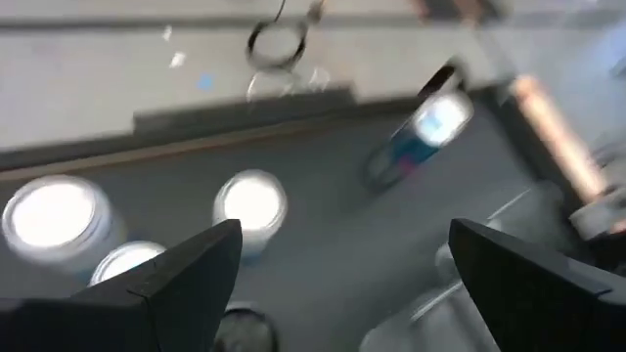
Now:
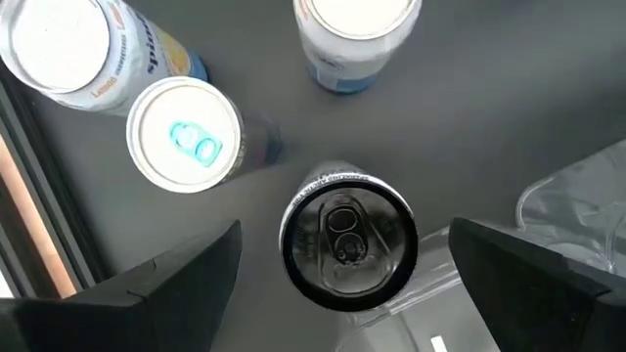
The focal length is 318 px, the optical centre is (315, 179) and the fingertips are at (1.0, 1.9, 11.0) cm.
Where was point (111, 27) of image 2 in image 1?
[92, 211]
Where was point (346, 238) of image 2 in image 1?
[239, 347]
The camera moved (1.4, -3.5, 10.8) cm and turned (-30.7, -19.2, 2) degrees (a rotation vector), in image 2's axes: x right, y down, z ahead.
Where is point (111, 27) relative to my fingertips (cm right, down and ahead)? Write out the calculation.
Same point in image 1: (92, 211)
Lens distortion: small
Corrected for the turn = (92, 211) rotated by (30.7, 19.2, -2) degrees = (213, 45)
Parallax in x = 213 - 111 = 102 px
Pixels from centre = 213 - 315 = -102 px
Depth = (focal length * move right - pixels from centre * move ahead) / parallax = (318 * 1.4 - (-102) * 10.8) / 102 = (445.2 - (-1101.6)) / 102 = 1546.8 / 102 = 15.2 cm
Right of the camera ≈ -10.0 cm
Down from the camera ≈ -7.3 cm
Offset = (right, down, depth) - fingertips = (-10.0, -7.3, 15.2) - (1.0, 1.9, 11.0) = (-11.0, -9.2, 4.2) cm
Between the fingers? no
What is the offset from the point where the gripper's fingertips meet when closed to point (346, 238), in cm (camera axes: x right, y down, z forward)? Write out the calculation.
Same point in image 1: (239, 347)
Lens distortion: small
Corrected for the turn = (239, 347) rotated by (30.7, 19.2, -2) degrees = (354, 161)
Parallax in y = 161 - 238 = -77 px
Pixels from centre = 161 - 179 = -18 px
Depth = (focal length * move down - pixels from centre * move ahead) / parallax = (318 * (-3.5) - (-18) * 10.8) / (-77) = (-1113 - (-194.4)) / (-77) = -918.6 / (-77) = 11.9 cm
Right of the camera = (x - centre x) * depth / focal length = (346 - 315) * 11.9 / 318 = 1.2 cm
Down from the camera = (y - centre y) * depth / focal length = (238 - 179) * 11.9 / 318 = 2.2 cm
Offset = (right, down, depth) - fingertips = (1.2, 2.2, 11.9) - (1.0, 1.9, 11.0) = (0.2, 0.3, 0.9) cm
Between the fingers? maybe
